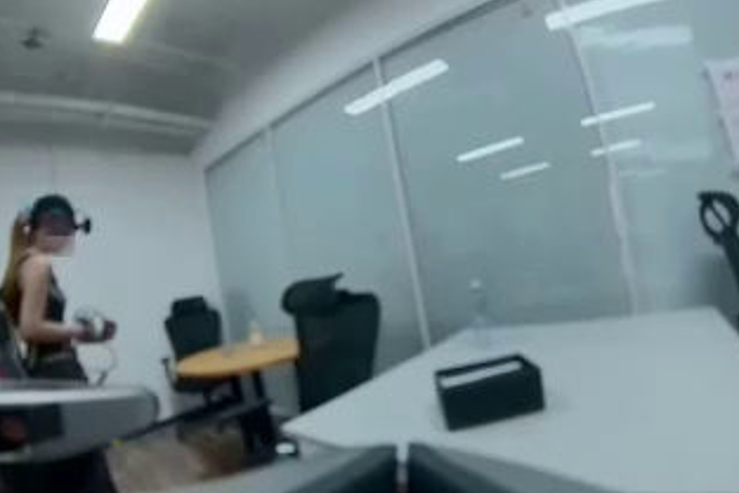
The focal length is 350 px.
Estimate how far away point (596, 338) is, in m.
1.023
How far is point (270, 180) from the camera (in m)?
2.601
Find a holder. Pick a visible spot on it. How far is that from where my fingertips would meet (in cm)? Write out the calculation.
Where the fingertips would meet: at (381, 441), depth ≈ 10.7 cm
Holder: at (489, 388), depth ≈ 63.5 cm
Forward = object depth - fingertip depth = 63.5 - 10.7 = 52.8 cm
Right of the fingertips ≈ 16.9 cm
Down from the fingertips ≈ 15.8 cm
Straight-line distance = sqrt(forward^2 + right^2 + down^2) = sqrt(52.8^2 + 16.9^2 + 15.8^2) = 57.6 cm
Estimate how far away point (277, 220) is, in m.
2.596
